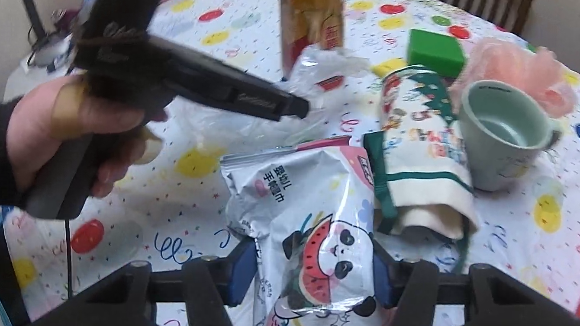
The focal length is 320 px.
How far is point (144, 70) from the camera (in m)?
0.136
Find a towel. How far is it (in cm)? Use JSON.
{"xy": [418, 162], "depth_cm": 23.4}
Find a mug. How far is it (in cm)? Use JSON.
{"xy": [505, 127], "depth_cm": 28.5}
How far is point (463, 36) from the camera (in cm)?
45.6
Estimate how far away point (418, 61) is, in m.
0.341
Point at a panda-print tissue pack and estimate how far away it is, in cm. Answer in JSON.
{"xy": [305, 199], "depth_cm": 13.7}
